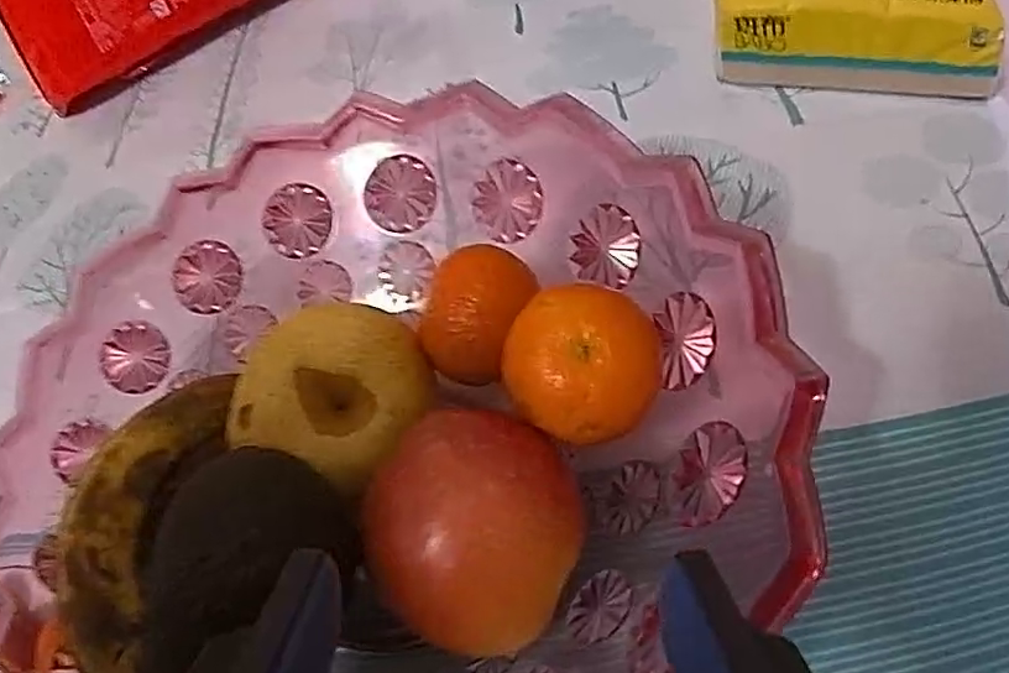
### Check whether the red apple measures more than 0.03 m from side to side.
Yes.

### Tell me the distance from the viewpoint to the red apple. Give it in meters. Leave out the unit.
0.184

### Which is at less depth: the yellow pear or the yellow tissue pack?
yellow pear

